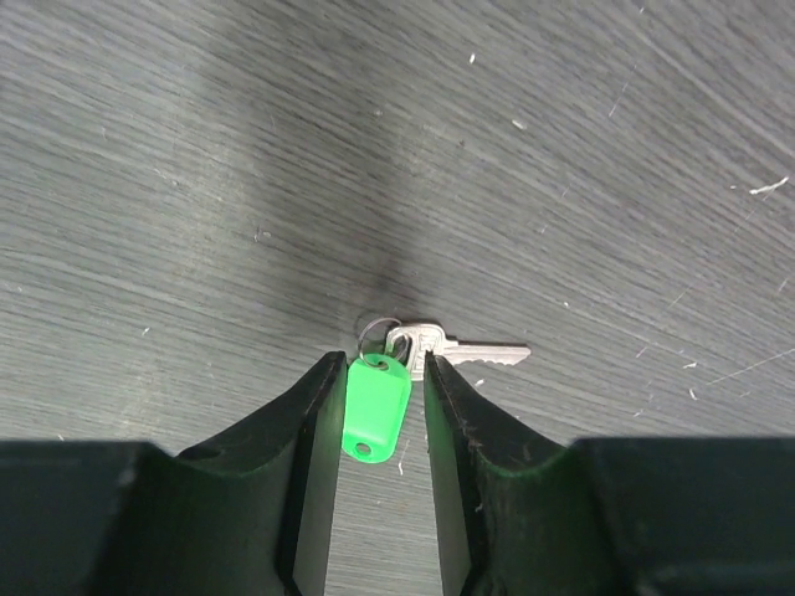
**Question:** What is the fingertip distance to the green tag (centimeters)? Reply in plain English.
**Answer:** The gap is 1.9cm.

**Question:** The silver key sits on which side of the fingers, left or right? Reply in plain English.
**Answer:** The silver key? right.

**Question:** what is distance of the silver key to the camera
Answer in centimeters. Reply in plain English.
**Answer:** I'd say 16.2cm.

